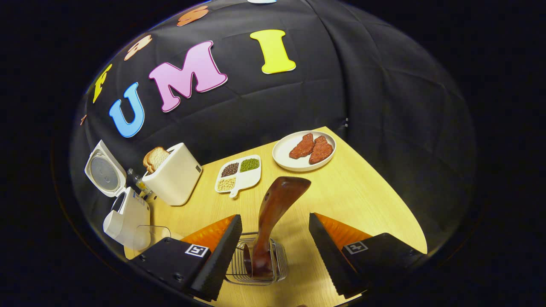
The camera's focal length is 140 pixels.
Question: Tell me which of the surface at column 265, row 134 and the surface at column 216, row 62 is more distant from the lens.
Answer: surface at column 265, row 134

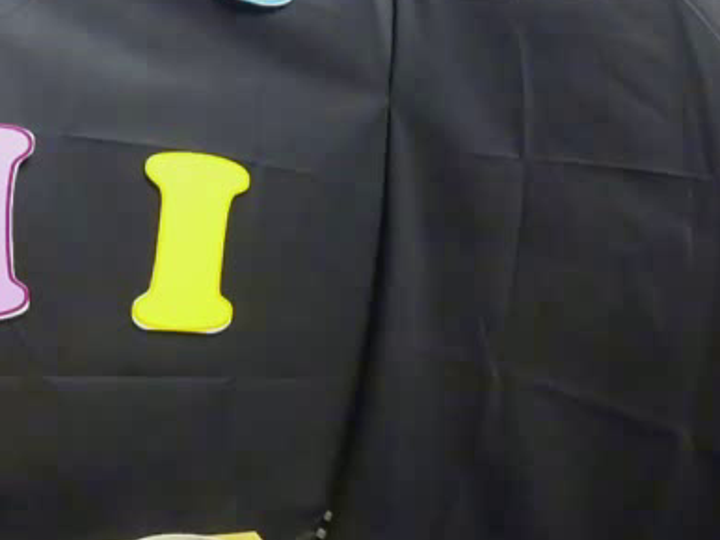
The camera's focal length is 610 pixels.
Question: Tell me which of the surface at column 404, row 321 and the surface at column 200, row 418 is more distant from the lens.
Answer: surface at column 404, row 321

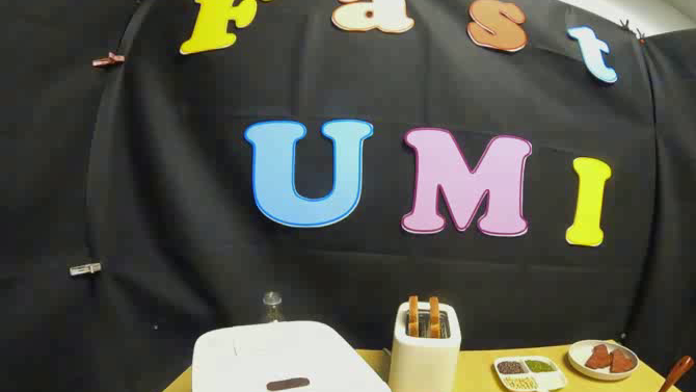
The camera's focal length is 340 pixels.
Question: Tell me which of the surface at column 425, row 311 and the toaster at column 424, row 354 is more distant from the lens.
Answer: surface at column 425, row 311

